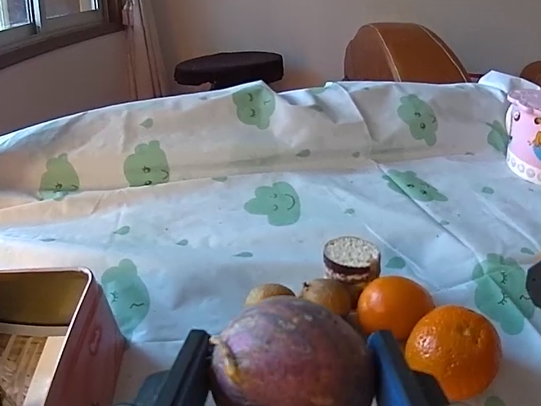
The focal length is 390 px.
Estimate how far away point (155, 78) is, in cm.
208.6
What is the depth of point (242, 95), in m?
0.384
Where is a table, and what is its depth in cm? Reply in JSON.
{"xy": [237, 199], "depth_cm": 32.0}
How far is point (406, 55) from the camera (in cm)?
119.8
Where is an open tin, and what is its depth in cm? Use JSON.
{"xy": [0, 289], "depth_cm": 17.9}
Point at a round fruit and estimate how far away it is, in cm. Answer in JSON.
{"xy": [293, 378], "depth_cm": 9.0}
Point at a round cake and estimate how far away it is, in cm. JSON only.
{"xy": [352, 258], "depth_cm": 20.9}
